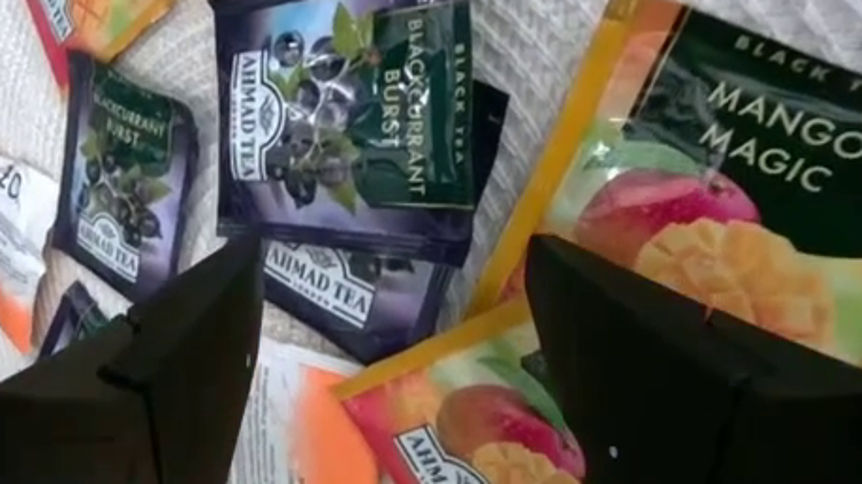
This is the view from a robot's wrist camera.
Stitching this image onto the right end of a panorama, would the yellow-orange mango sachet at (x=753, y=198) sit nearer the stitch line than the far edge?
no
If the yellow-orange mango sachet at (x=753, y=198) swapped spots with whatever lies at the centre of the frame, would the centre item head left or right?
right
For a loop over y counting down from height-1 in top-left-origin pixel coordinates, which is reached first, the yellow-orange mango sachet at (x=753, y=198) or the dark blackcurrant sachet at (x=347, y=96)?
the yellow-orange mango sachet
Imagine walking toward the camera from a point far beyond both objects along its line of sight. Which would you reach first, the dark blackcurrant sachet at (x=347, y=96) or the yellow-orange mango sachet at (x=753, y=198)?
the dark blackcurrant sachet
